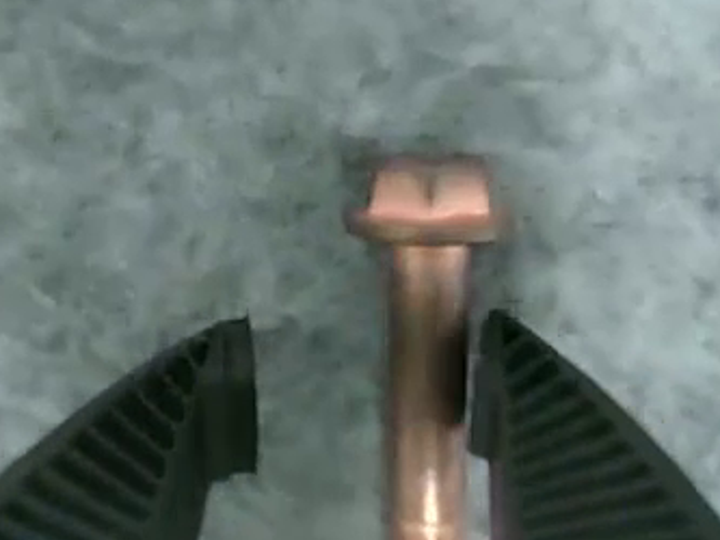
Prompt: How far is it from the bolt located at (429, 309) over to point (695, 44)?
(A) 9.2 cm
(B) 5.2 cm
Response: (B) 5.2 cm

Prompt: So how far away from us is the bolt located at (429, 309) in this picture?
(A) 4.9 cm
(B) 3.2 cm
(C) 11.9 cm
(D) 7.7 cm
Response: (C) 11.9 cm

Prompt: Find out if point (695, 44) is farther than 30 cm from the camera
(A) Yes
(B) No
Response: (B) No

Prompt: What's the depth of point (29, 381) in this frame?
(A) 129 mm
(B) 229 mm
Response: (A) 129 mm

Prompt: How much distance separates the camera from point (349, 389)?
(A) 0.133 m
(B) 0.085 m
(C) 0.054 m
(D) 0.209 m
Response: (A) 0.133 m

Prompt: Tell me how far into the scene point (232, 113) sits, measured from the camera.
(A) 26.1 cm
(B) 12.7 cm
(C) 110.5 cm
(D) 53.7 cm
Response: (B) 12.7 cm

